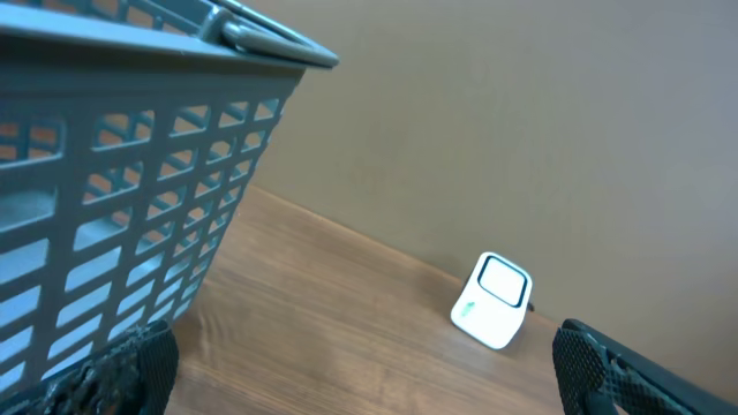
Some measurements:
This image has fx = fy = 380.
closer one (point 143,274, point 343,218): point 143,274
point 399,87 depth value: 56.2 cm
farther target (point 502,65, point 179,364): point 502,65
proximity winner point 665,236 vs point 341,306: point 341,306
point-to-point distance point 399,87–point 665,236: 50.1 cm
point 343,218 to point 143,274 straight line: 45.9 cm
